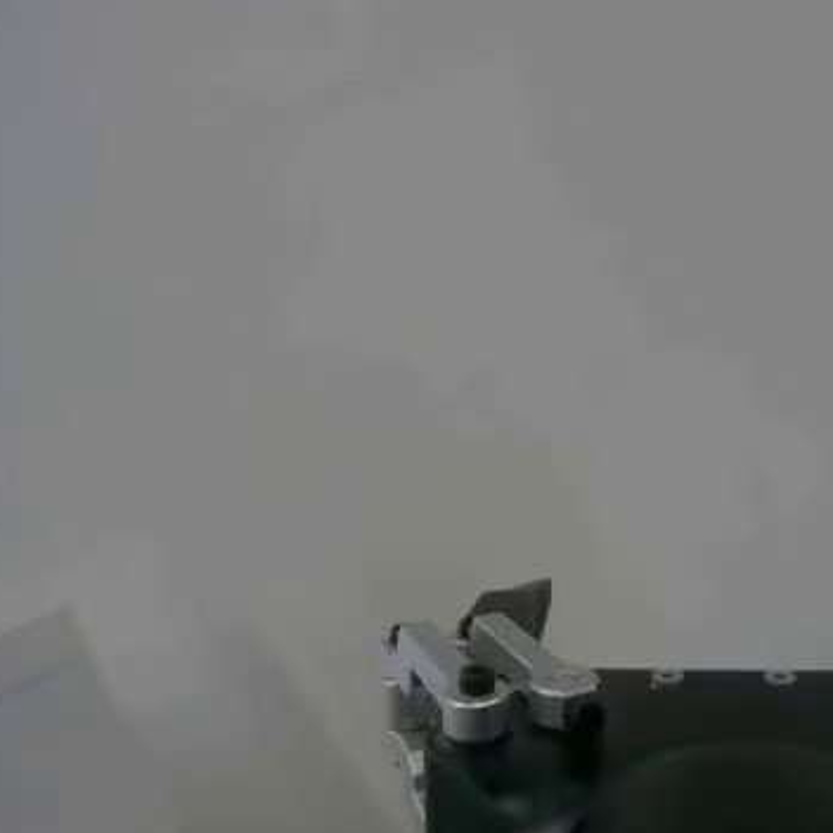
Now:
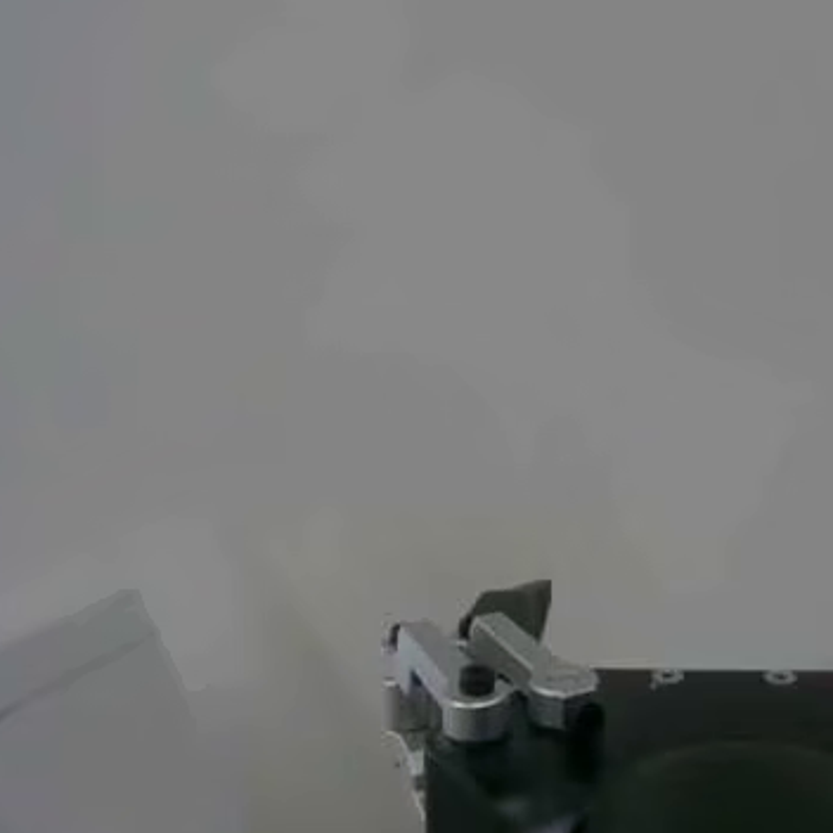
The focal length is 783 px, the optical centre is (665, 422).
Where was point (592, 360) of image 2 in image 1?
[556, 366]
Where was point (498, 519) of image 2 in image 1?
[458, 530]
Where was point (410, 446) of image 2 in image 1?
[366, 454]
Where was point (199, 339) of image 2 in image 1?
[143, 343]
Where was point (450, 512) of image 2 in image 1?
[408, 523]
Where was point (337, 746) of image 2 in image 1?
[289, 767]
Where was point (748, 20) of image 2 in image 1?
[717, 19]
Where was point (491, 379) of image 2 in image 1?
[451, 386]
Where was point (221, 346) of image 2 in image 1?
[166, 350]
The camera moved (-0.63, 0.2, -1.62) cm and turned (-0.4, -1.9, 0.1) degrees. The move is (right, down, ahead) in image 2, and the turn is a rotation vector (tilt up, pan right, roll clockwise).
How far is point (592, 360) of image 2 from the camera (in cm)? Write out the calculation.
In image 1: (556, 366)
Lens distortion: small
Without the rotation = (556, 366) rotated by (0.4, 1.9, -0.1) degrees = (582, 361)
Parallax in x = 582 - 592 = -10 px
Pixels from centre = 582 - 665 = -83 px
Depth = (focal length * move right - pixels from centre * move ahead) / parallax = (783 * (-0.63) - (-83) * (-1.62)) / (-10) = (-493.29 - 134.46) / (-10) = -627.75 / (-10) = 62.8 cm
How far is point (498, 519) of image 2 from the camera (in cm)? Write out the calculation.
In image 1: (458, 530)
Lens distortion: small
Without the rotation = (458, 530) rotated by (0.4, 1.9, -0.1) degrees = (486, 524)
Parallax in x = 486 - 498 = -12 px
Pixels from centre = 486 - 665 = -179 px
Depth = (focal length * move right - pixels from centre * move ahead) / parallax = (783 * (-0.63) - (-179) * (-1.62)) / (-12) = (-493.29 - 289.98) / (-12) = -783.27 / (-12) = 65.3 cm
